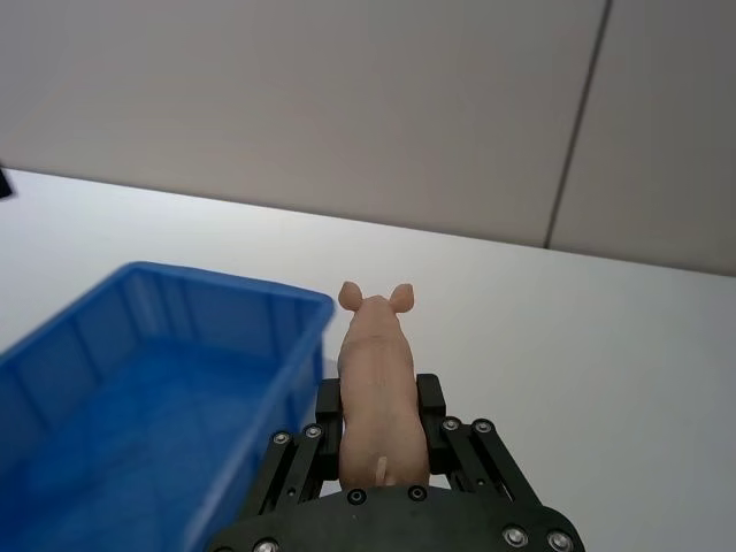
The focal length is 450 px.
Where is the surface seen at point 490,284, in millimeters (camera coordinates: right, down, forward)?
(127, 8, 466)

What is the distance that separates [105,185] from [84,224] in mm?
115

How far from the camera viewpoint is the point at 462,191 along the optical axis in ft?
1.71

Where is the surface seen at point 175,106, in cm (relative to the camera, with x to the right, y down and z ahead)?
(-24.0, -21.4, 56.5)

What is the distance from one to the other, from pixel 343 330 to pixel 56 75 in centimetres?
52.6

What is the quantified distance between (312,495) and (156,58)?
570mm

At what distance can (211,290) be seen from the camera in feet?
1.12

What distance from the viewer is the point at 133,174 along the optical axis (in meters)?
0.64

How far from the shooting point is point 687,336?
1.332ft

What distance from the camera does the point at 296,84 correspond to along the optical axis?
0.51m

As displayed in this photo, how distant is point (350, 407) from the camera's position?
0.507 feet

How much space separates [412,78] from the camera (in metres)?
0.47

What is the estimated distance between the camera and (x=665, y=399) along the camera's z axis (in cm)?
34.7

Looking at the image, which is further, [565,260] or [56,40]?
[56,40]

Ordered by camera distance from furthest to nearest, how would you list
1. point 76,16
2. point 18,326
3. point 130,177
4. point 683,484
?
1. point 130,177
2. point 76,16
3. point 18,326
4. point 683,484

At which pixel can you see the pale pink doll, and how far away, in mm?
(377, 366), 164 mm

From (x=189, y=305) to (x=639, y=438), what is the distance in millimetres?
349

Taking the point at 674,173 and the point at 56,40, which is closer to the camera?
the point at 674,173
